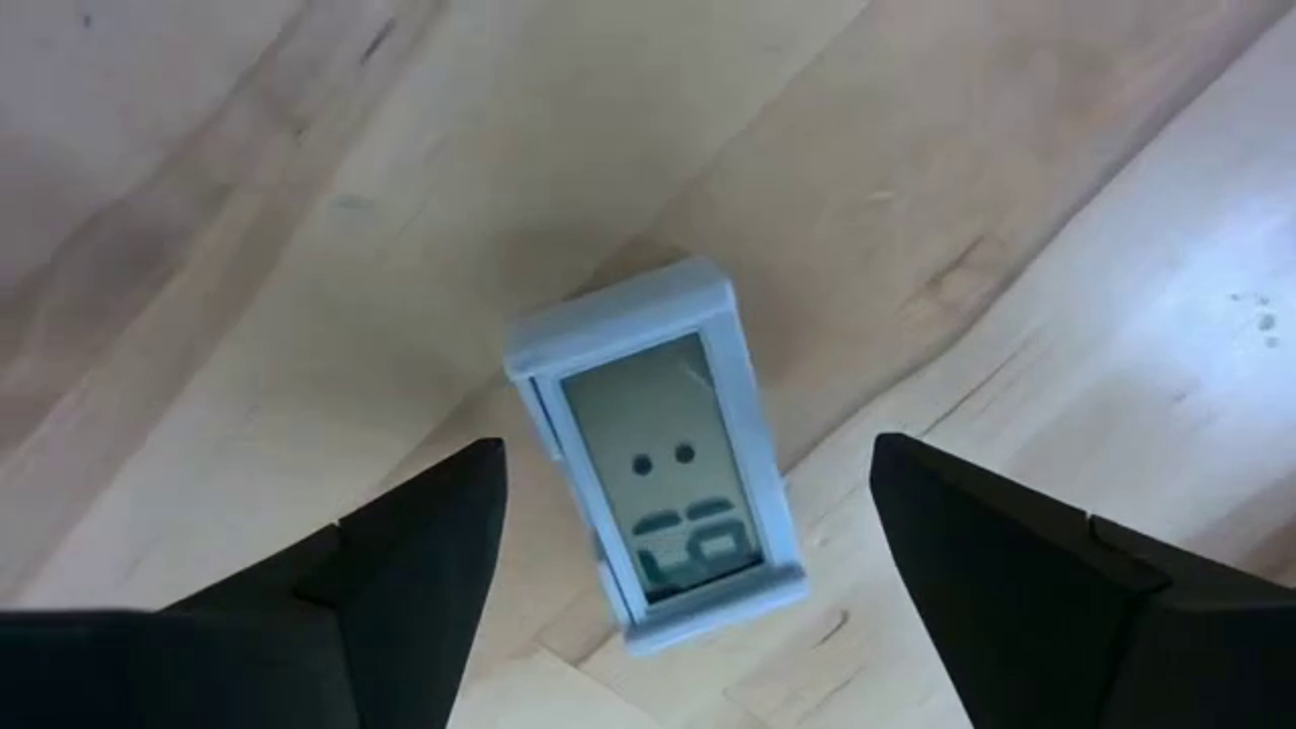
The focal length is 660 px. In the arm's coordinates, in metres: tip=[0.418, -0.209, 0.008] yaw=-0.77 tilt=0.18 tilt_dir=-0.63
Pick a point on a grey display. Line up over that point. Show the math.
Grey display: pixel (659, 456)
Going straight down, the gripper lands at: (708, 472)
Offset right in the picture ≈ -0.009 m
Offset up in the picture ≈ 0.005 m
Picture right, in the arm's axes = (cos(yaw), sin(yaw)) = (cos(-0.77), sin(-0.77)) = (0.718, -0.696)
Picture up, in the arm's axes = (-sin(yaw), cos(yaw)) = (0.696, 0.718)
Move = offset right × picture right + offset up × picture up = -0.009 × (0.718, -0.696) + 0.005 × (0.696, 0.718) = (-0.003, 0.010) m
Target = tip + move = (0.418, -0.209) + (-0.003, 0.010) = (0.415, -0.199) m
Distance to move = √((-0.003)² + 0.010²) = 0.010 m
Lined up already (within 0.02 m)? 0.010 < 0.02, so yes
